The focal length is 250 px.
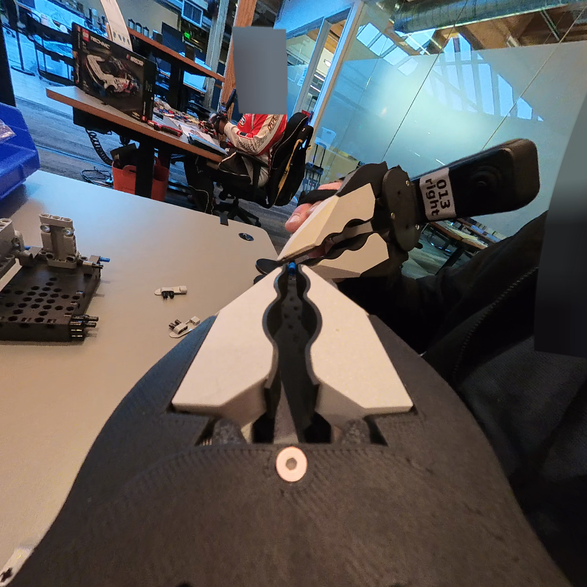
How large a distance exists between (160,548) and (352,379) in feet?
0.170

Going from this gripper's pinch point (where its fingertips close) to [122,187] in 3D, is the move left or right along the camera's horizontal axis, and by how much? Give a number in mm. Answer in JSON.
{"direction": "left", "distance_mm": 1188}

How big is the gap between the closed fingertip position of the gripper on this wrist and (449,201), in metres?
0.153

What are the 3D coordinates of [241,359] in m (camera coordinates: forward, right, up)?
(0.077, -0.016, -0.021)

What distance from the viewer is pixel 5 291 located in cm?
22.1

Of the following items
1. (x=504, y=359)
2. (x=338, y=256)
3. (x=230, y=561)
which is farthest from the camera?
(x=504, y=359)

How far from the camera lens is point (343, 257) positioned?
0.176 m

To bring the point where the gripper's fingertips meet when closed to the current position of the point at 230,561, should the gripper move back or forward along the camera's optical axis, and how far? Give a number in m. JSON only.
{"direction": "back", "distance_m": 0.114}

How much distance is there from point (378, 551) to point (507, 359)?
11.36 inches

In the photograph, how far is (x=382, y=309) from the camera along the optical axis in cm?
41.9

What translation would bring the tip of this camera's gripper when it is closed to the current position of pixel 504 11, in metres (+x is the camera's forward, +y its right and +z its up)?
(2.120, 1.947, 2.583)

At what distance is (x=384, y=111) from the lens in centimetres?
249.3

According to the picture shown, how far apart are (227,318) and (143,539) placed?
0.061 metres

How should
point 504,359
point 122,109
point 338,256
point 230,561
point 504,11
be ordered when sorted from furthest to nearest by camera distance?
point 504,11, point 122,109, point 504,359, point 338,256, point 230,561

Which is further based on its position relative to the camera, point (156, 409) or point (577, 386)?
point (577, 386)

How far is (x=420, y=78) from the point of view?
7.073 ft

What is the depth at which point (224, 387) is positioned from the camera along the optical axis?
68 millimetres

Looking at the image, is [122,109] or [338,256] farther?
[122,109]

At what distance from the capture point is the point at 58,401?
0.630 ft

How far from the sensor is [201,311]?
32.8 cm

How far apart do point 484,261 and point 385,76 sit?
10.407 ft

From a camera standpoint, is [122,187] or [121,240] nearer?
[121,240]

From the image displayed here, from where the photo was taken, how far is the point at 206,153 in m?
1.360

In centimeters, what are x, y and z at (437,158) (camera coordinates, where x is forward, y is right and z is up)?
(194.0, 113.3, 106.5)

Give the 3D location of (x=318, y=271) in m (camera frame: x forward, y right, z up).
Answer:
(0.166, 0.017, 0.015)

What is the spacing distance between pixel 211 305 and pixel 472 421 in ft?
1.062

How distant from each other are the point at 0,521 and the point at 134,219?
0.409 metres
